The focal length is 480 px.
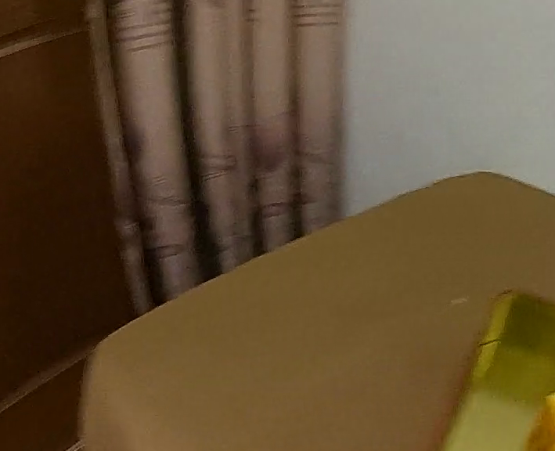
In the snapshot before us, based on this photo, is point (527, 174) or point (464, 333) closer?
point (464, 333)

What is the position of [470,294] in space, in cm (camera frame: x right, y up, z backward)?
(18.5, -6.2, -43.3)

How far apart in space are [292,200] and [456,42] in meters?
0.446

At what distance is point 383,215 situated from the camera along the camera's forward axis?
0.586m

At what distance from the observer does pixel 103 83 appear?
29.34 inches

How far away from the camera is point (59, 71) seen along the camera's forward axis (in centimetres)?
77.2

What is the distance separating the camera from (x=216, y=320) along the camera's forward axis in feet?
1.381

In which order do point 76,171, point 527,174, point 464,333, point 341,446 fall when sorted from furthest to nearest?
point 76,171, point 527,174, point 464,333, point 341,446

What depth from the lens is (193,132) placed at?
0.842 m

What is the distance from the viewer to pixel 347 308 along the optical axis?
42.2 cm

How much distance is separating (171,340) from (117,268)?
0.603m

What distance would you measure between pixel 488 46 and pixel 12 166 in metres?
0.804

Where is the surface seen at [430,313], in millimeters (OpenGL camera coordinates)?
(137, -77, -408)

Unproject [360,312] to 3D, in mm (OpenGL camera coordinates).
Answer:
(73, -76, -415)

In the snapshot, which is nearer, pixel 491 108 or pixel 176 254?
pixel 491 108

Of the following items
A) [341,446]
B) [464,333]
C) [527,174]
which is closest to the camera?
[341,446]

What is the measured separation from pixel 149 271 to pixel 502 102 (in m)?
0.679

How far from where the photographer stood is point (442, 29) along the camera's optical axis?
72.7 cm

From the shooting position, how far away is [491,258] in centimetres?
49.1

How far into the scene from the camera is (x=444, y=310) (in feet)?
1.343

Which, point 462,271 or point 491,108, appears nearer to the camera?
point 462,271

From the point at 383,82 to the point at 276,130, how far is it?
21.4 centimetres

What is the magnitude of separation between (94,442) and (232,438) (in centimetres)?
19.4
